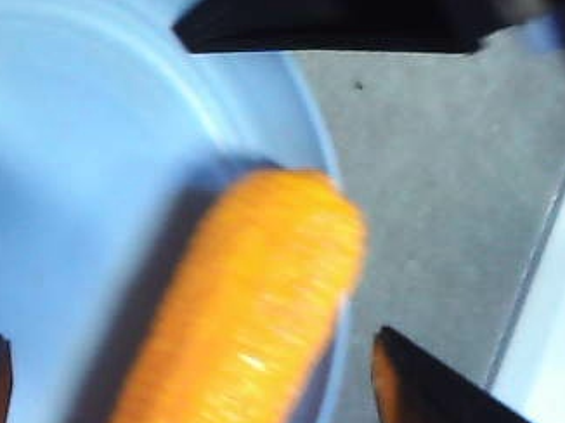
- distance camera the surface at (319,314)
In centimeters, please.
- The distance between the lens and the surface at (319,314) is 24.5 centimeters.
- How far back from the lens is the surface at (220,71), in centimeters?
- The camera is separated from the surface at (220,71) by 27.6 centimeters.
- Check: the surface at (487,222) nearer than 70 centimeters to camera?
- Yep
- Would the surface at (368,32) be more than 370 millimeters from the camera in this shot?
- Nope
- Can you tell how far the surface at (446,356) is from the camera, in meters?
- The camera is separated from the surface at (446,356) by 0.399 meters.
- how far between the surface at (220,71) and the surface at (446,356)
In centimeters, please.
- The distance from the surface at (220,71) to the surface at (446,356) is 19.9 centimeters.
